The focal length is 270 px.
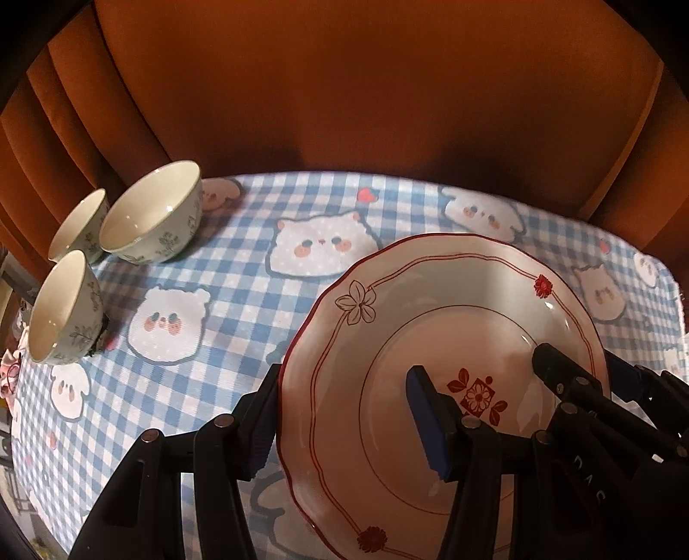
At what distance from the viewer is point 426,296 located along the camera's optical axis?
137 millimetres

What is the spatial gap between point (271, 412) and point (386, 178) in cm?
26.9

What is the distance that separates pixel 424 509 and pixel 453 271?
0.125m

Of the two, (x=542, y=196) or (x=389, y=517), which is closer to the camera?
(x=389, y=517)

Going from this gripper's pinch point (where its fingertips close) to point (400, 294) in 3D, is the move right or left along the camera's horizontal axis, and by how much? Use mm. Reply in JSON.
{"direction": "right", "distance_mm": 27}

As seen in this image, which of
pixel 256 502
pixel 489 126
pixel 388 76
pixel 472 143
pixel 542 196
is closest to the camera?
pixel 256 502

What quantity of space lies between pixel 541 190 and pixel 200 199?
0.387 meters

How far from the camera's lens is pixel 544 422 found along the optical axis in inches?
4.23

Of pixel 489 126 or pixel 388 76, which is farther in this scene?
pixel 489 126

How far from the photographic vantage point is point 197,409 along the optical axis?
16.8 centimetres

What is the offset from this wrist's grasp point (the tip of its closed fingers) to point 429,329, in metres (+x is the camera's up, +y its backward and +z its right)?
(0.020, -0.006, 0.044)

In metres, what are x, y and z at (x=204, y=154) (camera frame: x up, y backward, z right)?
(0.195, -0.276, -0.189)

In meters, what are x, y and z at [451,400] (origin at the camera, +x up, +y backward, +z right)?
(-0.038, -0.092, 0.040)

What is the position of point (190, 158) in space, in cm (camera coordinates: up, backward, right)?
(19.7, -28.0, -21.7)

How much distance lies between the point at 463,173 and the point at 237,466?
32.7 cm

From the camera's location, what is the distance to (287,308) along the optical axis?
20.9 centimetres

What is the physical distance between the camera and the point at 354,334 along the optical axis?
0.403 ft

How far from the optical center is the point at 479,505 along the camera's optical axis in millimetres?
43

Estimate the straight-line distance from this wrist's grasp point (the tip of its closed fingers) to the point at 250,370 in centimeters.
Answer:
9.1

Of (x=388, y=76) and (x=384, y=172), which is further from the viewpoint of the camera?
(x=384, y=172)

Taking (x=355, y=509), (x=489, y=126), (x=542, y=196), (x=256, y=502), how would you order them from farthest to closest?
(x=542, y=196) > (x=489, y=126) > (x=256, y=502) > (x=355, y=509)

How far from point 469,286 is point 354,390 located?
3.29 inches

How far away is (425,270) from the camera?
0.437 feet

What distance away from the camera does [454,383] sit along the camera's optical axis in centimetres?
12.5

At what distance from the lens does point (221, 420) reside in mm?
75

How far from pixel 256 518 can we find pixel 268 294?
178 mm

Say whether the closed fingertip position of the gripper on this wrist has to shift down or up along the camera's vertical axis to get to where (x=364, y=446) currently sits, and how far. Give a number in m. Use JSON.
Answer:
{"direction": "down", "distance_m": 0.034}
